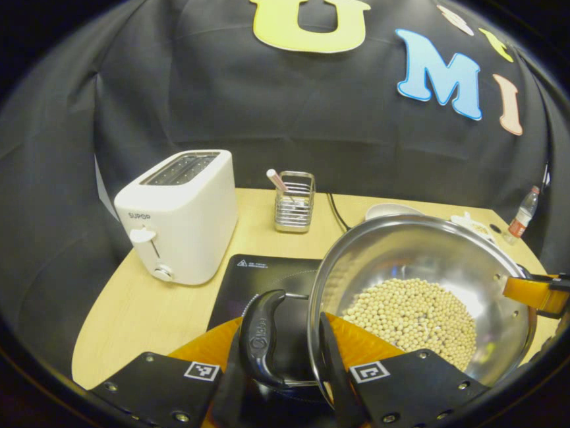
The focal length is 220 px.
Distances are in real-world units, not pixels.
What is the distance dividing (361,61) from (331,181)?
0.419 m

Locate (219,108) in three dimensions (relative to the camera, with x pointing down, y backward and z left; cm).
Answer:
(-31.8, -47.7, 17.6)

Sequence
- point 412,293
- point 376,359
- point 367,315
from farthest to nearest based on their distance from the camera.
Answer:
point 412,293
point 367,315
point 376,359

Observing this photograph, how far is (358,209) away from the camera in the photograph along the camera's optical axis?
546 millimetres

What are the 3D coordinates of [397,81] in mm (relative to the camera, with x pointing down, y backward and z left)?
(-421, -414, -310)

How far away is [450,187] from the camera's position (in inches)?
23.41

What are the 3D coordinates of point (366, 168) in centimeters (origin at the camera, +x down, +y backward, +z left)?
(-15.5, -58.5, -24.4)

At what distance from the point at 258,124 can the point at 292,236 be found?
1.113ft

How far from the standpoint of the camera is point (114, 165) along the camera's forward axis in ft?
1.747

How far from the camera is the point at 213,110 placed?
1.574 feet

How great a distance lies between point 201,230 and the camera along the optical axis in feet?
0.873

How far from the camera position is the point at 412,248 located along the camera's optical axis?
0.735 ft

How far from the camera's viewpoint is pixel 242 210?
515 millimetres

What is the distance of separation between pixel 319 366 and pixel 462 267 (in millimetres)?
259

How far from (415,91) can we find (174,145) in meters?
0.731

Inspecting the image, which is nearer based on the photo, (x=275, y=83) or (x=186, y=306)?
(x=186, y=306)

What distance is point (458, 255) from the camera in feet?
0.680

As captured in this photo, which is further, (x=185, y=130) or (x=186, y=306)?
(x=185, y=130)

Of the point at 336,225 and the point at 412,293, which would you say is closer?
the point at 412,293

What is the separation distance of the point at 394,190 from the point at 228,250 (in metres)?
0.548

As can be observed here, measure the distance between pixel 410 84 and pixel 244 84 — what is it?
466mm

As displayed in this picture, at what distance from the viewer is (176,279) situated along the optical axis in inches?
11.23

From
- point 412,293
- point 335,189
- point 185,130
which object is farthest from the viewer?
point 335,189
